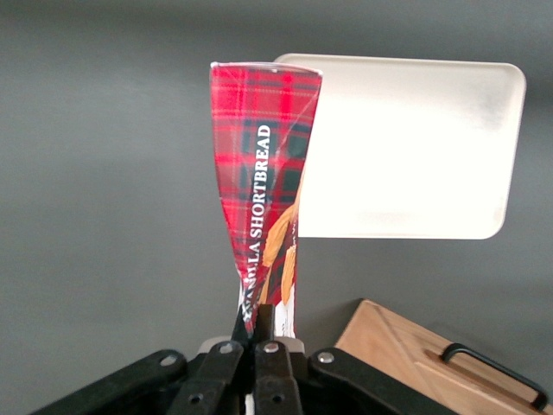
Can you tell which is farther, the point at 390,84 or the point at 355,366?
the point at 390,84

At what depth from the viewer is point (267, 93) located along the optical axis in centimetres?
12.0

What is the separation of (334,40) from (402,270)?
0.365 m

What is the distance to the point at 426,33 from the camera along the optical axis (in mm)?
472

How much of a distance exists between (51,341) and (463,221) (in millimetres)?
699

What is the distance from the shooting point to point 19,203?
1.646 feet

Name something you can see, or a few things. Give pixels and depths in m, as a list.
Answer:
- box (259, 156): 0.123 m
- tray (406, 147): 0.502 m

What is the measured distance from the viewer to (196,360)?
4.61 inches

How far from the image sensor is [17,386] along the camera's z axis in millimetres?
566

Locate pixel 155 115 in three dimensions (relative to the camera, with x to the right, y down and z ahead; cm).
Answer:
(-17.8, -13.9, 48.2)

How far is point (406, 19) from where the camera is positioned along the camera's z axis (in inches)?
18.41

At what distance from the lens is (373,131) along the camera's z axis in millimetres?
495

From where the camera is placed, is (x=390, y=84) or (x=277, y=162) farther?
(x=390, y=84)

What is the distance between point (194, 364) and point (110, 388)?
2.7 centimetres

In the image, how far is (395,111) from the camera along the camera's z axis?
0.491 m

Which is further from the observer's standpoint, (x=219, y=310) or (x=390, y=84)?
(x=219, y=310)

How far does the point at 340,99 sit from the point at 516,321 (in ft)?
1.580

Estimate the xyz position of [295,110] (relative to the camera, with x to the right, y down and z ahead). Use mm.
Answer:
(6, -37, 121)
